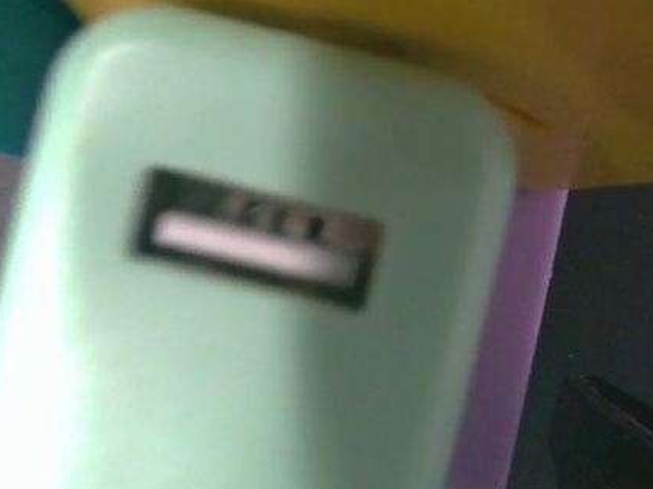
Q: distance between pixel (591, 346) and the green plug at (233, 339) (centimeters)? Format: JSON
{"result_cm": 9.6}

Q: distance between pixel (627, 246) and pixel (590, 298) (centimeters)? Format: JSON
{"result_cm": 1.2}

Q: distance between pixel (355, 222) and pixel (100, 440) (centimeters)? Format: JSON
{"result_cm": 1.7}

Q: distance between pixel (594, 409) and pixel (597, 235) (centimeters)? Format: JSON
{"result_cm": 4.0}

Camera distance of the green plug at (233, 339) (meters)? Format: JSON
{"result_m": 0.031}

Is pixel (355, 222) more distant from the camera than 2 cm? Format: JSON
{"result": true}

